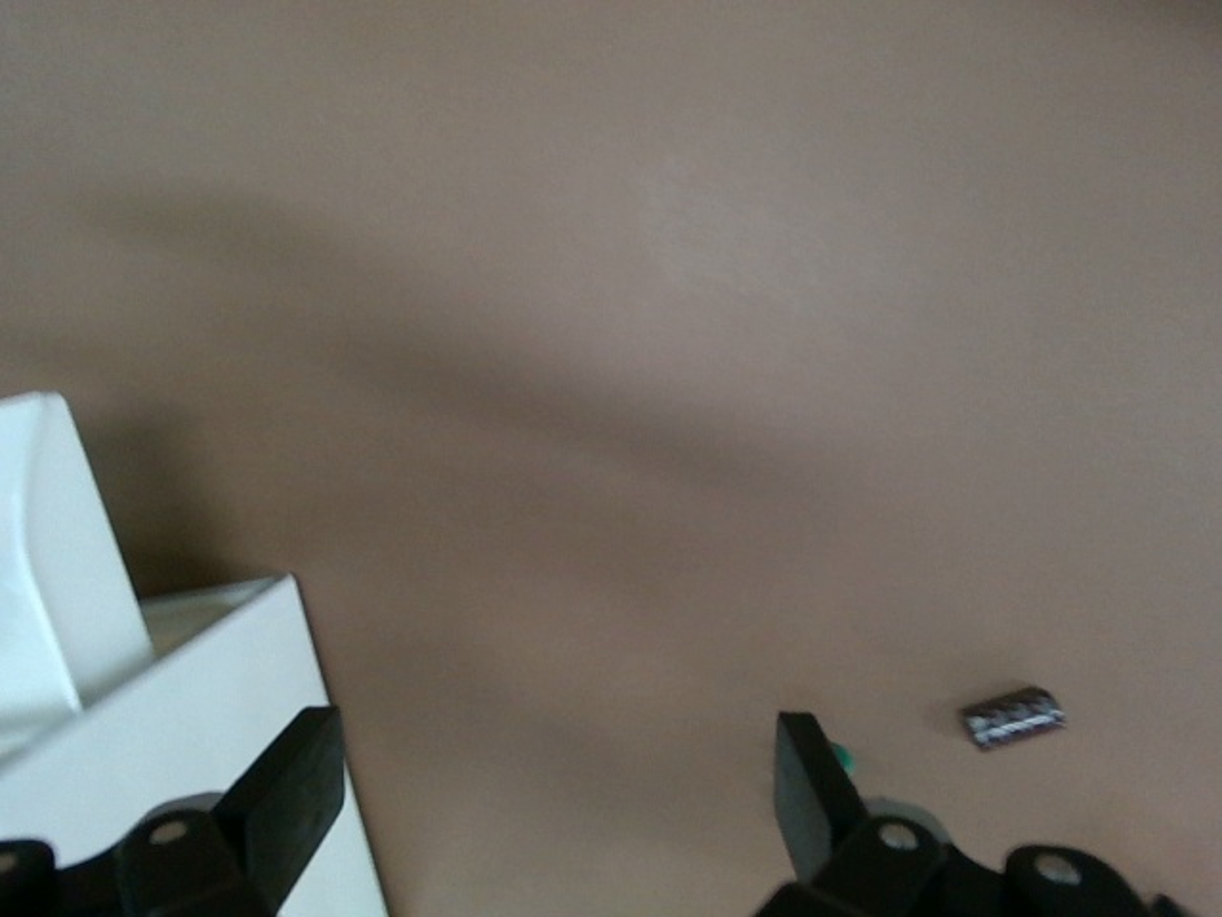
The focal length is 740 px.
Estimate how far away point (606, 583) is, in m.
0.558
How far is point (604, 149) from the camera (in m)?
0.497
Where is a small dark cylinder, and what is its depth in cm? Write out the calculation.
Position in the image: (1011, 715)
Edge pixels: (965, 731), (1059, 703)
Span in the image = √((1059 − 965)² + (731 − 703)²) = 98 px
Real span ≈ 6.9 cm
Depth = focal length × real span / span in the image = 740 × 6.9 / 98 = 52.1 cm
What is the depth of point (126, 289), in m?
0.537
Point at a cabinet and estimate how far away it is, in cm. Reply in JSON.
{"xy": [117, 688], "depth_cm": 39.5}
